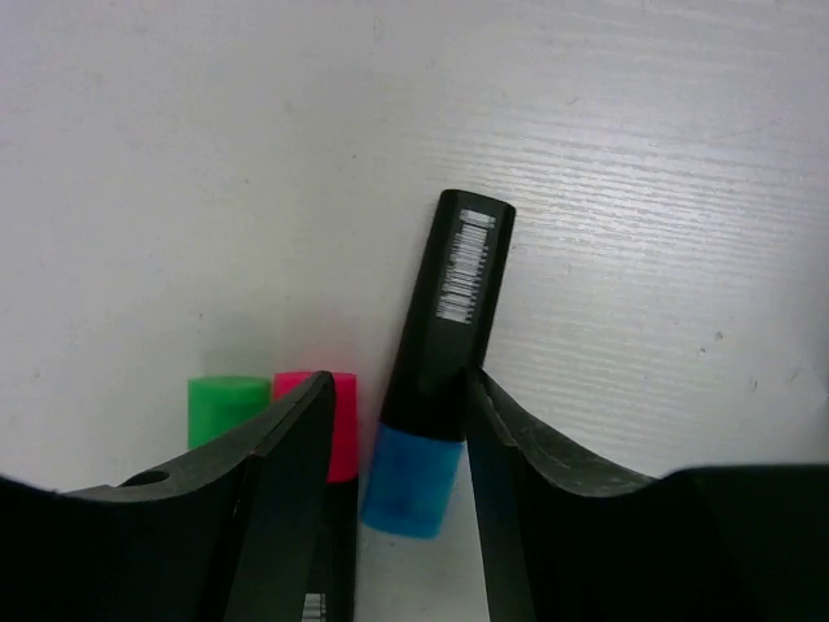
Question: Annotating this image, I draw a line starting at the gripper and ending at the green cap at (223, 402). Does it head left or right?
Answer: left

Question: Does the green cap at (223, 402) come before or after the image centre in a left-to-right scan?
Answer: before

